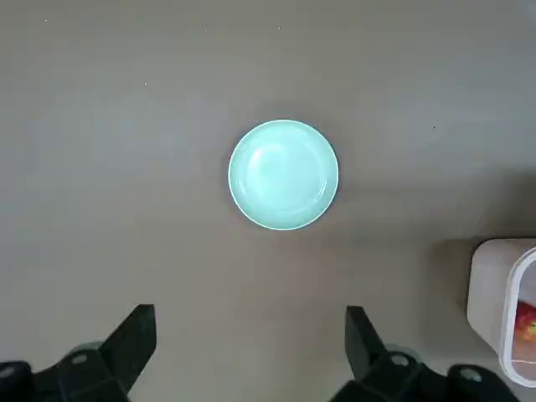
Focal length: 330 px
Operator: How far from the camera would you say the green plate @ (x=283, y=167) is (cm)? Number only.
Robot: 60.2
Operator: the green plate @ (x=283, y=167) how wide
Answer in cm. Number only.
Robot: 19.8
